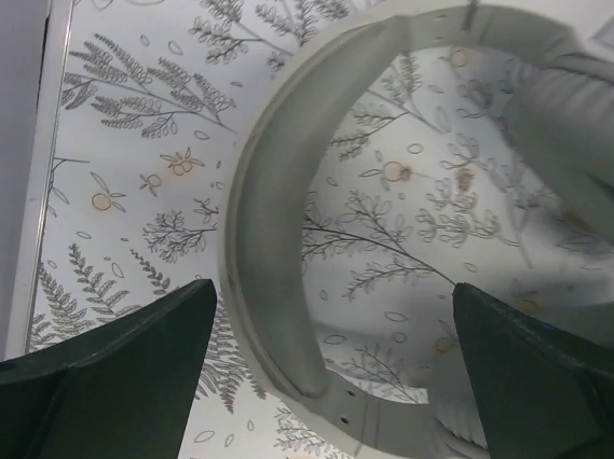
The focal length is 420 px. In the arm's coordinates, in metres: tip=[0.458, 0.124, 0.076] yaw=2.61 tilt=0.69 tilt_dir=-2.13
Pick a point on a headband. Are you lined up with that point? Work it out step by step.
Headband: pixel (261, 205)
Spot straight below the gripper: (332, 258)
Offset right in the image ≈ -0.025 m
Offset up in the image ≈ 0.029 m
Image right, in the arm's axes = (cos(yaw), sin(yaw)) = (cos(2.61), sin(2.61)) = (-0.862, 0.507)
Image up, in the arm's axes = (-sin(yaw), cos(yaw)) = (-0.507, -0.862)
Move = offset right · image right + offset up · image up = -0.025 · (-0.862, 0.507) + 0.029 · (-0.507, -0.862) = (0.007, -0.038) m
Goal = tip + move = (0.458, 0.124) + (0.007, -0.038) = (0.465, 0.086) m
Distance to move = √(0.007² + (-0.038)²) = 0.039 m
Lined up (within 0.02 m)? 0.039 ≥ 0.02, so no
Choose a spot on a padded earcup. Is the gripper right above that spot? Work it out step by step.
Padded earcup: pixel (594, 162)
Spot straight below the gripper: (332, 258)
Offset right in the image ≈ 0.073 m
Offset up in the image ≈ 0.045 m
Image right, in the arm's axes = (cos(yaw), sin(yaw)) = (cos(2.61), sin(2.61)) = (-0.862, 0.507)
Image up, in the arm's axes = (-sin(yaw), cos(yaw)) = (-0.507, -0.862)
Move = offset right · image right + offset up · image up = 0.073 · (-0.862, 0.507) + 0.045 · (-0.507, -0.862) = (-0.086, -0.002) m
Goal = tip + move = (0.458, 0.124) + (-0.086, -0.002) = (0.372, 0.122) m
Distance to move = √((-0.086)² + (-0.002)²) = 0.086 m
Lined up (within 0.02 m)? 0.086 ≥ 0.02, so no
